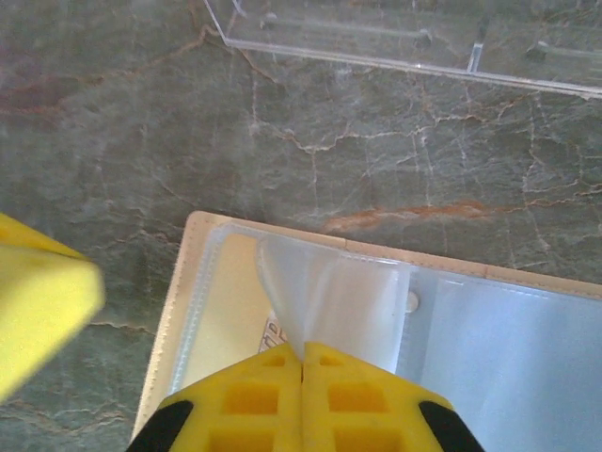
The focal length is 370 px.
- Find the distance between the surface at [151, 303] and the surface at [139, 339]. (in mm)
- The Euclidean distance from the surface at [151, 303] to the surface at [139, 339] measures 14 mm.
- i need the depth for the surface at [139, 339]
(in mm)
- From the lens, the surface at [139, 339] is about 139 mm away.
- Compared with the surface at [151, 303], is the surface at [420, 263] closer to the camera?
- Yes
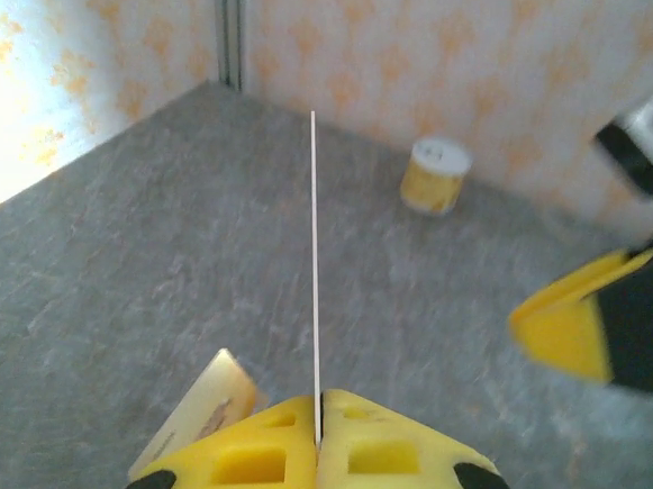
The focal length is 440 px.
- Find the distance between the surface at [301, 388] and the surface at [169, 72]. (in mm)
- The Euclidean distance from the surface at [301, 388] to the surface at [169, 72] measures 508 mm.
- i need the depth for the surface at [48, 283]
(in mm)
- From the lens, the surface at [48, 283] is about 422 mm away.
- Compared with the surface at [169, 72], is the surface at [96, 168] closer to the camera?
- Yes
